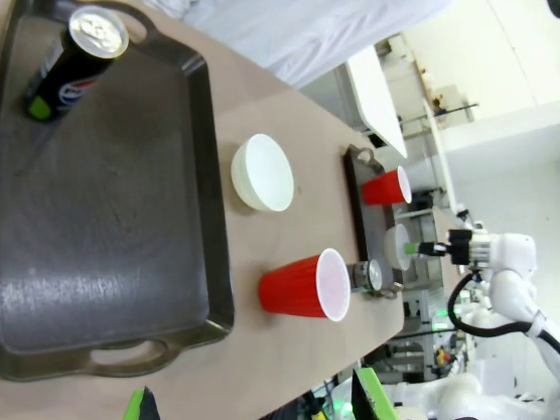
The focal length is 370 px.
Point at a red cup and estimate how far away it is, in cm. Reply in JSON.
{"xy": [311, 286], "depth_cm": 45.1}
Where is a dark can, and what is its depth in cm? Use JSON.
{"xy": [94, 38], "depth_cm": 22.2}
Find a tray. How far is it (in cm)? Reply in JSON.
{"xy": [103, 240], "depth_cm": 33.8}
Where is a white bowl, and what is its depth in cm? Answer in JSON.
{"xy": [262, 174], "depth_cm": 49.0}
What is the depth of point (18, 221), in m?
0.27
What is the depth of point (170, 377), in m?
0.38
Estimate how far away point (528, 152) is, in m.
3.32
